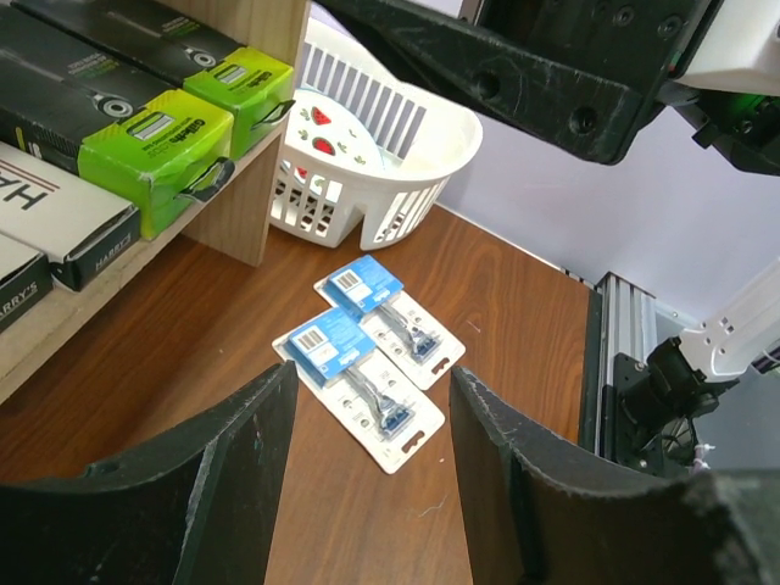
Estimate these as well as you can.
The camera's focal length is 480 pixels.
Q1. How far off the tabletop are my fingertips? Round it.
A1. ~35cm.

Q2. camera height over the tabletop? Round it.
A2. ~47cm.

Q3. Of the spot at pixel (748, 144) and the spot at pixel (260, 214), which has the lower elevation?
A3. The spot at pixel (260, 214).

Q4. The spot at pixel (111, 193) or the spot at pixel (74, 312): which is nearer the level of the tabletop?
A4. The spot at pixel (74, 312).

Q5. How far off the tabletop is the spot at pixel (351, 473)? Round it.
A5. ~0cm.

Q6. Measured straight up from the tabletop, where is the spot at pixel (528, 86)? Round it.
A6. ~42cm.

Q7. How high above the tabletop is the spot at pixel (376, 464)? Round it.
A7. ~0cm.

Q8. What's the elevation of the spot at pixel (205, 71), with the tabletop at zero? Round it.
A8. ~27cm.

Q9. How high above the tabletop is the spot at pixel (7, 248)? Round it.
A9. ~25cm.

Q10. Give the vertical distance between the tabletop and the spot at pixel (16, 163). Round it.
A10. ~25cm.

